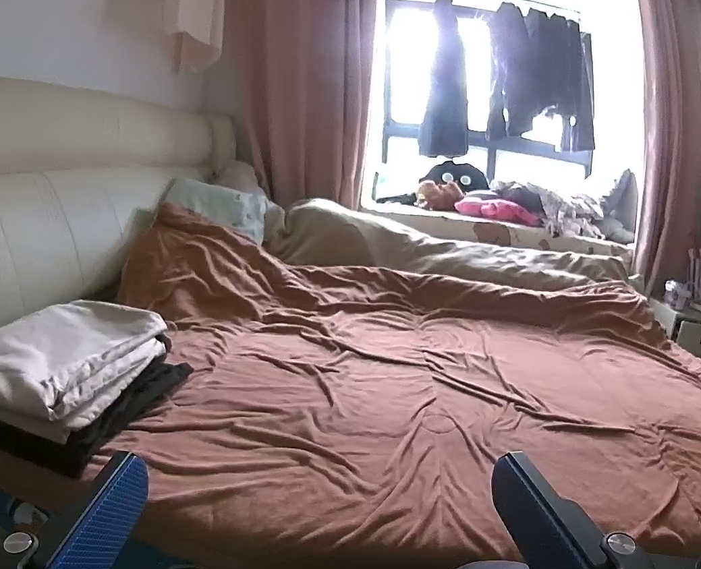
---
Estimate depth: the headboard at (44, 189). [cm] 80.2 cm
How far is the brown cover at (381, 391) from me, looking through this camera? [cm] 67.2 cm
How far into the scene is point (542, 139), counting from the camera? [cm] 226.2 cm
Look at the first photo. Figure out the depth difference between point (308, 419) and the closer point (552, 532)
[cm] 49.4 cm
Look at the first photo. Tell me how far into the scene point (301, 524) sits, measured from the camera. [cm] 36.8 cm
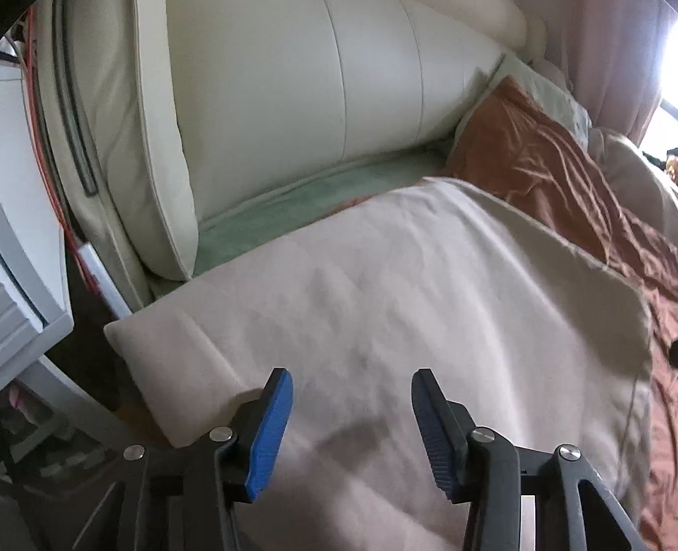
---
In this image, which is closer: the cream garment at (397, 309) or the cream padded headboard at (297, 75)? The cream garment
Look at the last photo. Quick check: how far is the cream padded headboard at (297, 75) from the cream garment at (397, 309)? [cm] 32.4 cm
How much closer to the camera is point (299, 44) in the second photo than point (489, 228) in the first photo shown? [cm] 161.1 cm
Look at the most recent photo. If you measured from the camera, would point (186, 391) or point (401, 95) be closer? Point (186, 391)
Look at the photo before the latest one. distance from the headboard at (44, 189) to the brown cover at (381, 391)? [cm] 92.1 cm
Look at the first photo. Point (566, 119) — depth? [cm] 204.6 cm
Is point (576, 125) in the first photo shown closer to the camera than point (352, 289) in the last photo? No
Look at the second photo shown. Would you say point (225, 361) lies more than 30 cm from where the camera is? No
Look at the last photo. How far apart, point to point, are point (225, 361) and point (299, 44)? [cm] 36.9 cm
